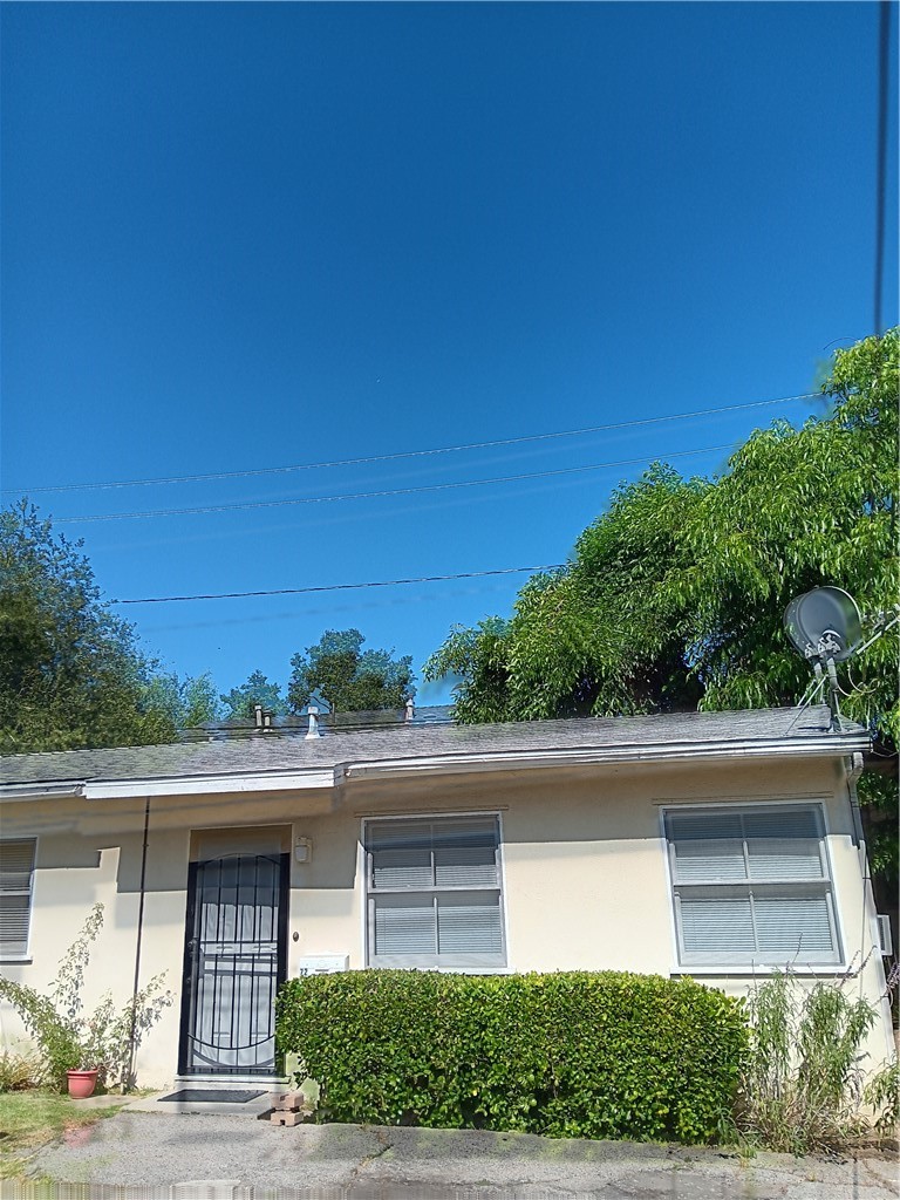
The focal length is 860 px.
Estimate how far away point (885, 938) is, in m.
7.184
